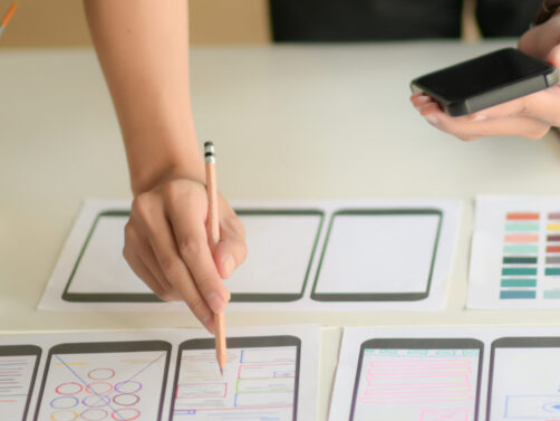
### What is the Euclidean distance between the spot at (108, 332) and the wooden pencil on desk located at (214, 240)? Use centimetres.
10 centimetres

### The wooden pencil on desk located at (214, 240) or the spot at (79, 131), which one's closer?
the wooden pencil on desk located at (214, 240)

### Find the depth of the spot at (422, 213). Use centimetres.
160 centimetres

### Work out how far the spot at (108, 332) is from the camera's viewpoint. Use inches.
57 inches

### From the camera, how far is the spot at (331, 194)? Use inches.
64 inches

